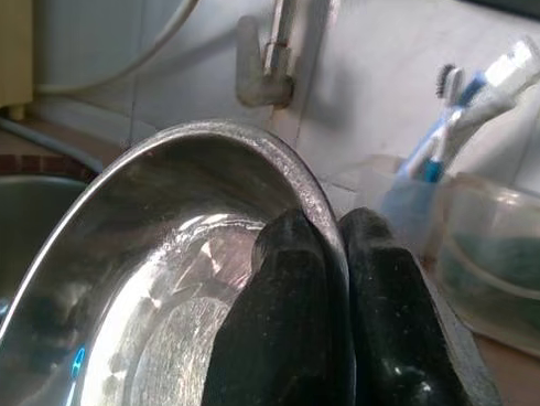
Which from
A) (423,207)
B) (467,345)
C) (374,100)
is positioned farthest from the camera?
(374,100)

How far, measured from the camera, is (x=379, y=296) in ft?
0.22

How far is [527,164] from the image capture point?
348 millimetres

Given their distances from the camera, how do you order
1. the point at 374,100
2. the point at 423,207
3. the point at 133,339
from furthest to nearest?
1. the point at 374,100
2. the point at 423,207
3. the point at 133,339

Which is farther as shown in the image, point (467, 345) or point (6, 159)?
point (6, 159)

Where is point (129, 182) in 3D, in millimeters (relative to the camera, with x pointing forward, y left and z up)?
(171, 53, 8)

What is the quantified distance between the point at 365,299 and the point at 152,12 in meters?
0.46

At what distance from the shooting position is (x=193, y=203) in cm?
17.2

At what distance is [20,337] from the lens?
0.18 metres

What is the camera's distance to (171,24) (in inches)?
16.09

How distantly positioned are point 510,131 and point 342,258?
0.33 metres

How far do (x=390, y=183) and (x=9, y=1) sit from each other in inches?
16.06

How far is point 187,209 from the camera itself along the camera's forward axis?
0.17m

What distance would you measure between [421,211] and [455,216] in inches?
1.53

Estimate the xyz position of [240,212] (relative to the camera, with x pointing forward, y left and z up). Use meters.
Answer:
(0.163, 0.010, -0.003)

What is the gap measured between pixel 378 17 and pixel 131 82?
265 millimetres

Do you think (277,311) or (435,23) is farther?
(435,23)

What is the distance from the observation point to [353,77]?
1.275 ft

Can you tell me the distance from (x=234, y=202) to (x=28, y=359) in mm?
106

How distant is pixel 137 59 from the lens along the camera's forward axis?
0.45 m

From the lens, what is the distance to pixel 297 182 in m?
0.10

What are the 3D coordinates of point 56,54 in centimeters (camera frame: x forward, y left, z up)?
(50.9, 23.7, 16.6)
